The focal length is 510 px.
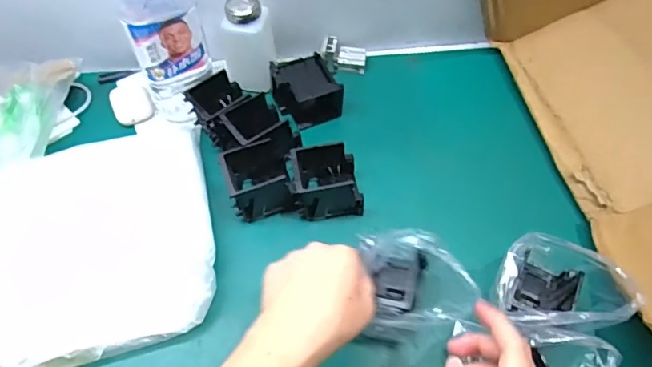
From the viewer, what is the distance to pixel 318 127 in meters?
0.649

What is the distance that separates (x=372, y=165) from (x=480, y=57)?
228 mm

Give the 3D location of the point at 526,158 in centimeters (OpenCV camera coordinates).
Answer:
(24.0, -3.0, 61.4)

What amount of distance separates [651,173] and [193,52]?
527 millimetres

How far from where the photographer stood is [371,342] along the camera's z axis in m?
0.507

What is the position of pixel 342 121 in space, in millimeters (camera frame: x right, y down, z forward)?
(21, -80, 657)

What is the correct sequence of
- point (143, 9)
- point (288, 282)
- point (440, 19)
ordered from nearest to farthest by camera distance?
1. point (288, 282)
2. point (143, 9)
3. point (440, 19)

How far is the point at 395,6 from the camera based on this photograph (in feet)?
2.201

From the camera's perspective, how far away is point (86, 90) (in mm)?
669

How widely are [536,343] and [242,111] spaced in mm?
376

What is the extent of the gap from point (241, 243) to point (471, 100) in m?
0.346

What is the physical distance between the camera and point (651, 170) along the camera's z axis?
0.573 m

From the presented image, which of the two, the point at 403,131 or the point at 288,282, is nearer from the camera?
the point at 288,282

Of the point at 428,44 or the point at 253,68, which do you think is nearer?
the point at 253,68

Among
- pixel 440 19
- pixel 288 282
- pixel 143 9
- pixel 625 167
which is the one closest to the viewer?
pixel 288 282

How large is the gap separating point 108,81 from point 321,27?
0.290m

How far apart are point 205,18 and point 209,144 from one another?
14.8 centimetres

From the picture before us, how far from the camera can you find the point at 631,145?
0.590 metres

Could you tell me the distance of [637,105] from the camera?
60.4 cm

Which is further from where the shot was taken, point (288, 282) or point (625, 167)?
point (625, 167)

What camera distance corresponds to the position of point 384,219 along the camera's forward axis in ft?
1.927

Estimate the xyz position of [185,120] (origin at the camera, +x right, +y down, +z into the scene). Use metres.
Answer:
(-0.174, -0.078, 0.635)

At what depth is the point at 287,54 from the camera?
26.30 inches
